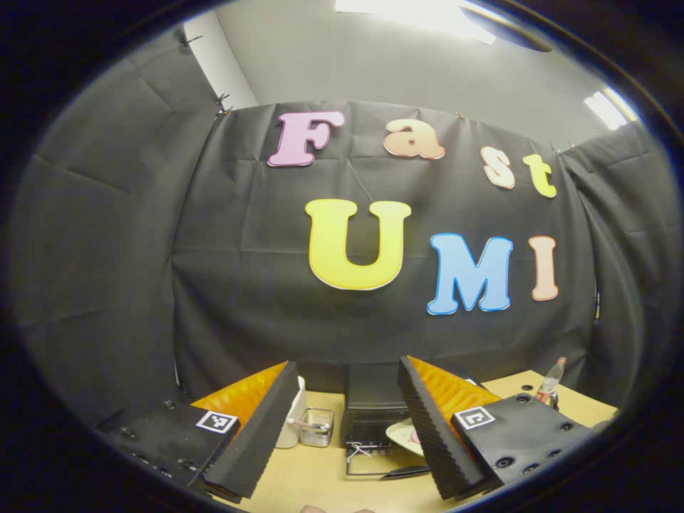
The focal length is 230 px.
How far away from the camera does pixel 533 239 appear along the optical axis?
0.73m

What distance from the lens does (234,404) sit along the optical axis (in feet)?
0.26

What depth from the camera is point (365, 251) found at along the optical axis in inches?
29.21

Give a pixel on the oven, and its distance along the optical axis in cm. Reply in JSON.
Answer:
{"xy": [374, 398], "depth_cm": 39.9}

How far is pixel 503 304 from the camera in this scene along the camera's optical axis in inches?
27.43

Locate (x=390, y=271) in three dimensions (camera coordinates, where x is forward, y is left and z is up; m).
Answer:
(0.717, -0.154, -0.053)

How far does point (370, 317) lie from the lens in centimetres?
70.3

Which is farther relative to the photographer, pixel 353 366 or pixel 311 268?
pixel 311 268

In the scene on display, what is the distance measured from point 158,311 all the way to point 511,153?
5.357 ft

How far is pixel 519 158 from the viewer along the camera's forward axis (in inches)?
30.42

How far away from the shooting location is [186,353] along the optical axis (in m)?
0.65

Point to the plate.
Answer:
[402,434]

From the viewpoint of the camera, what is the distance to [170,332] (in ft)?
1.89

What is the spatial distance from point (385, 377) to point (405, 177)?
0.75m

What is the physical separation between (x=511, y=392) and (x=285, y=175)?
1.26 m

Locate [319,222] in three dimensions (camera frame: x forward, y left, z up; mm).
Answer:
(744, 74, 128)

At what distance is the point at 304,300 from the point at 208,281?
13.76 inches

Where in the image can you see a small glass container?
(316,426)

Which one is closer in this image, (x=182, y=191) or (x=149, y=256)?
(x=149, y=256)
